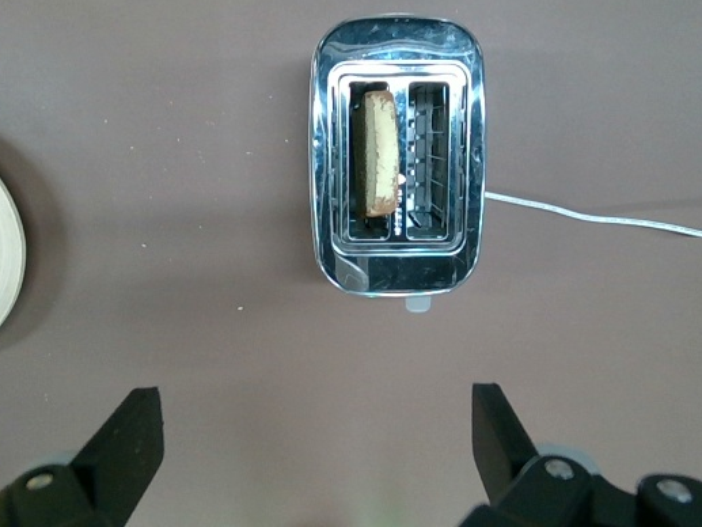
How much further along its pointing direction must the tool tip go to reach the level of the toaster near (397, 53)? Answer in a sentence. The gripper's remaining advance to be level with the toaster near (397, 53) is 11.7 in.
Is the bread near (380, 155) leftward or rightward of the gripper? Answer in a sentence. To bring the tool in line with the bread near (380, 155), nudge it right.
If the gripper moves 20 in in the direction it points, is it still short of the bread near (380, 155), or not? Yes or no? no
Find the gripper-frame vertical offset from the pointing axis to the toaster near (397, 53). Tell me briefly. Shift 6.0 in up.
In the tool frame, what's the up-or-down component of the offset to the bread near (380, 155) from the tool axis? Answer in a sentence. The TCP, moving up or down in the tool frame to center on the bread near (380, 155), needs to go 2.7 in up.
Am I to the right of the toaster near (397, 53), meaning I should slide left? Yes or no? no
